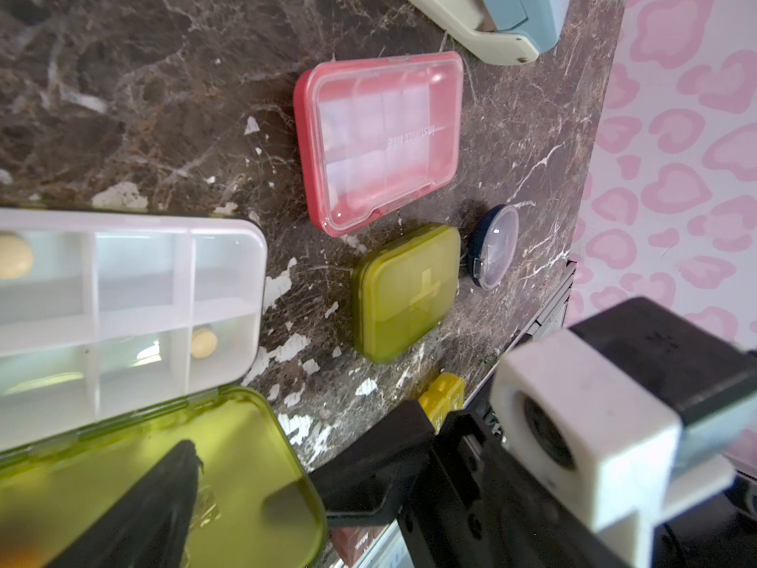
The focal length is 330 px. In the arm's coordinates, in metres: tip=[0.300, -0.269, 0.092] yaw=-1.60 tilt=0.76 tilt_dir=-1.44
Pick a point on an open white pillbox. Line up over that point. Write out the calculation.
Open white pillbox: pixel (93, 324)
Where the gripper would land: (227, 352)
Error right in the picture ≈ -0.041 m
Error up in the picture ≈ 0.026 m
Picture right, in the arm's axes = (cos(yaw), sin(yaw)) = (cos(-1.60), sin(-1.60)) = (-0.029, -1.000)
Picture up, in the arm's axes = (-sin(yaw), cos(yaw)) = (1.000, -0.029)
Move = error right × picture right + error up × picture up = -0.041 × (-0.029, -1.000) + 0.026 × (1.000, -0.029) = (0.027, 0.040) m
Target = tip + move = (0.300, -0.269) + (0.027, 0.040) = (0.327, -0.229) m
Length of the move = √(0.027² + 0.040²) = 0.048 m
Lined up to begin with (within 0.02 m)? 0.048 ≥ 0.02, so no
